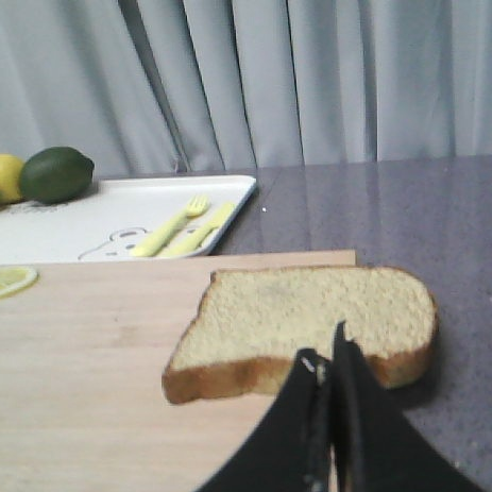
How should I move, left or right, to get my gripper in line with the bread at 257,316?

left

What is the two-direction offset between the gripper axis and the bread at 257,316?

left: 4.0 centimetres; down: 7.6 centimetres

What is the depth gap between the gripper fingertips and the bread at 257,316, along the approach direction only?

17.1 centimetres

